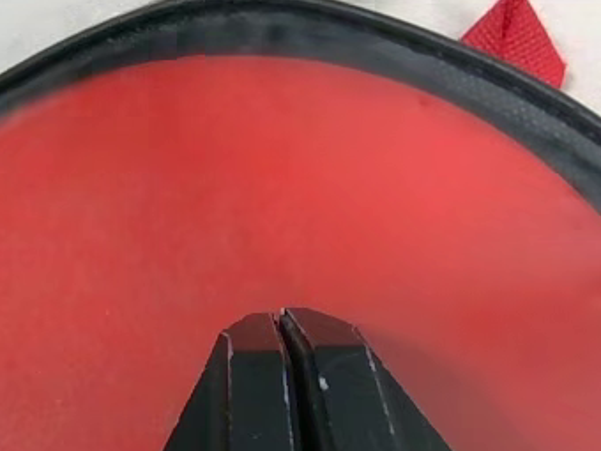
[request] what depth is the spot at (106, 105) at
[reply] Around 5.0 in
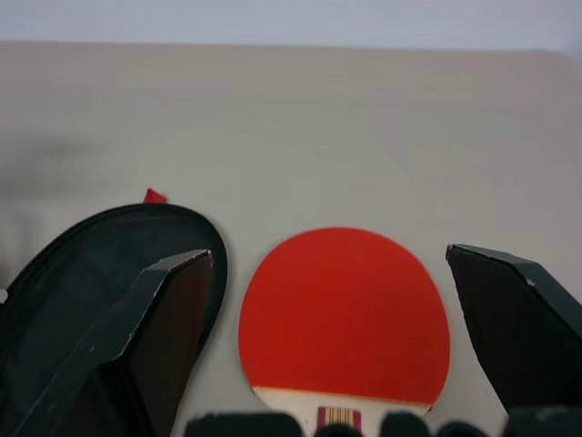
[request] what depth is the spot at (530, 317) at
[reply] Around 2.7 in
